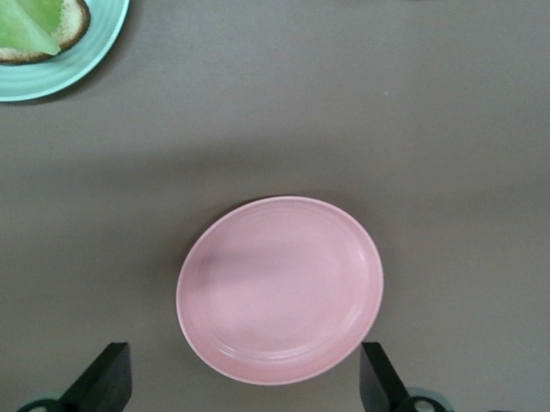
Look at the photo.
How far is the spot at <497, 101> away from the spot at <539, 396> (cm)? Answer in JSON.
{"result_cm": 38.9}
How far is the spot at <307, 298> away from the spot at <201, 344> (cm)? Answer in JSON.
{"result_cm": 11.5}
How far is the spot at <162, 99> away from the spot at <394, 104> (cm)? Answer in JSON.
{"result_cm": 21.0}
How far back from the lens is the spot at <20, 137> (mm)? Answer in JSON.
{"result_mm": 314}
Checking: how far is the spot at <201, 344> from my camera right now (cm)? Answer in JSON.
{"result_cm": 37.4}
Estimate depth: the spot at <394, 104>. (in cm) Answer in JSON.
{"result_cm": 36.2}
